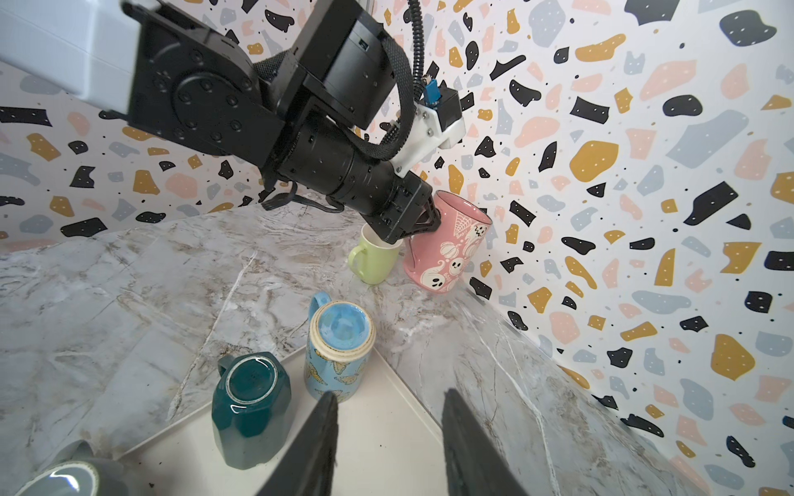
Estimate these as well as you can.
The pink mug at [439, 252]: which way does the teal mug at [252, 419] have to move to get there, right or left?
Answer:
Right
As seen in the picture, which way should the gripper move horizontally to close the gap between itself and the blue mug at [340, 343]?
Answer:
Left
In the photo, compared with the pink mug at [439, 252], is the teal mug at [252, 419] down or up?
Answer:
Down
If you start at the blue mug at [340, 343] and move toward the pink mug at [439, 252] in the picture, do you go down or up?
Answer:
Up
